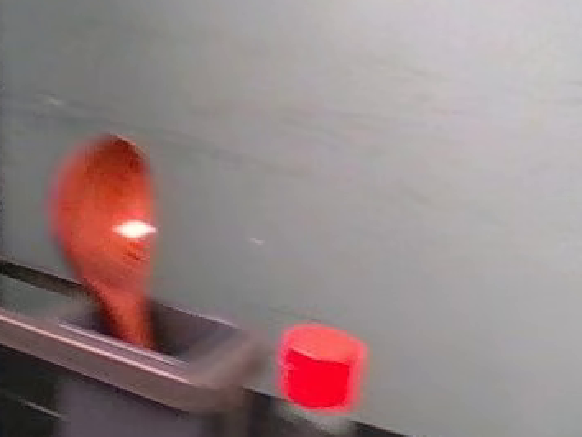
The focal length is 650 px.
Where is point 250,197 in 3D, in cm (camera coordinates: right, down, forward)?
(-5.2, -2.6, 83.1)

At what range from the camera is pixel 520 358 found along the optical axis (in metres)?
0.769

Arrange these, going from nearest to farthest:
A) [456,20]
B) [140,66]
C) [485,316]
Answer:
1. [456,20]
2. [485,316]
3. [140,66]

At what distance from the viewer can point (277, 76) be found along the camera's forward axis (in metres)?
0.789

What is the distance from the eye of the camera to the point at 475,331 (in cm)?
77.9

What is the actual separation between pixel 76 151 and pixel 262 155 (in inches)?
10.93

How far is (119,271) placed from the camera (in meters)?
0.268

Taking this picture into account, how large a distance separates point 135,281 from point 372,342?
587 millimetres

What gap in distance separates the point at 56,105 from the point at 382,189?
46.6 centimetres

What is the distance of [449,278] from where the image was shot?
776mm

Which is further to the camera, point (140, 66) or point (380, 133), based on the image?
point (140, 66)

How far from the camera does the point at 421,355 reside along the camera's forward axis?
80.5 centimetres

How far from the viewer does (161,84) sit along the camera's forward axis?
2.746ft

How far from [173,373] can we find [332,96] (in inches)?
23.17

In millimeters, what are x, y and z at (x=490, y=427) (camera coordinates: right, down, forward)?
(244, 257, 797)

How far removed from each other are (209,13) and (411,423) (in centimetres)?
57.2

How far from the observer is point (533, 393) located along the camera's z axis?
0.773 m

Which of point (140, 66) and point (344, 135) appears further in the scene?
point (140, 66)

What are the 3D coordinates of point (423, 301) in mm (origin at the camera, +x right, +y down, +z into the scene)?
(159, 101, 791)

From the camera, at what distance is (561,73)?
69.9cm

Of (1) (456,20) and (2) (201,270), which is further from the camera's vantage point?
(2) (201,270)

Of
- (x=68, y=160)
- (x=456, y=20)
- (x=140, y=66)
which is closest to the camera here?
(x=456, y=20)

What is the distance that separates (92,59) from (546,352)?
67.6 cm
